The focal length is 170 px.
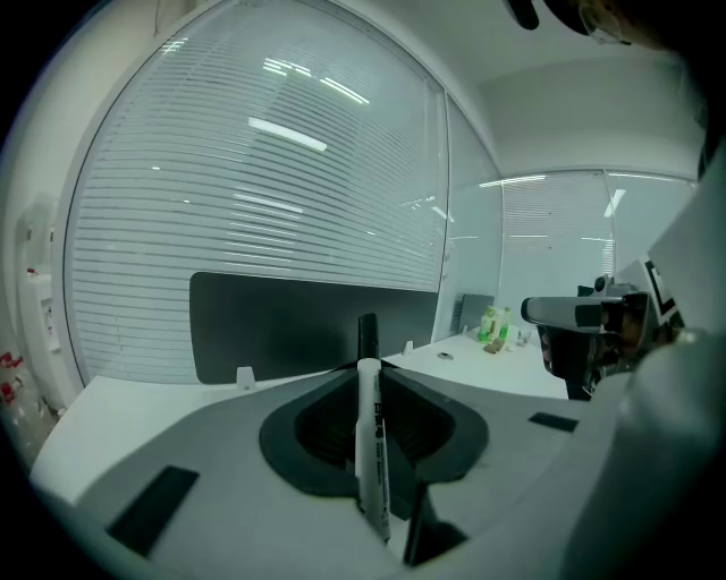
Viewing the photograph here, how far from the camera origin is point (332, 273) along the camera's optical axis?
0.444 metres

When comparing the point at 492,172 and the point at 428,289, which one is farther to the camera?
the point at 492,172

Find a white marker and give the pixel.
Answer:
(369, 449)

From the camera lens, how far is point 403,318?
23.04 inches

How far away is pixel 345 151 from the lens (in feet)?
1.358

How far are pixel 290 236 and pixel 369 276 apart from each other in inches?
9.92

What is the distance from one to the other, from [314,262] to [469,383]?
0.577 m

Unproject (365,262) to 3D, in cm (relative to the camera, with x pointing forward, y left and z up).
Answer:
(50.4, -0.3, 7.1)

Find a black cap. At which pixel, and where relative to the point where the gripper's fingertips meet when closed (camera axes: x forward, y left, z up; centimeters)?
(366, 338), offset (0.7, 0.7, 1.7)

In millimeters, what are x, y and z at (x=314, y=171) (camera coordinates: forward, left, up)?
(374, 126, 289)

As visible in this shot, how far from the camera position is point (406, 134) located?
54.6 cm

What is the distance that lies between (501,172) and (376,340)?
91.38 inches

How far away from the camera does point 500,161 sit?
131.4 centimetres

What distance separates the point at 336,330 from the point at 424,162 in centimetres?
75.4

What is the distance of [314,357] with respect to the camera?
15.76 inches

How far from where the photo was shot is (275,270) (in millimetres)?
354

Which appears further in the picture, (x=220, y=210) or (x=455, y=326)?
(x=455, y=326)

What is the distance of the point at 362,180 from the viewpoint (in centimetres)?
46.1

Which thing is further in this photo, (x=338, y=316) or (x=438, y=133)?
(x=438, y=133)
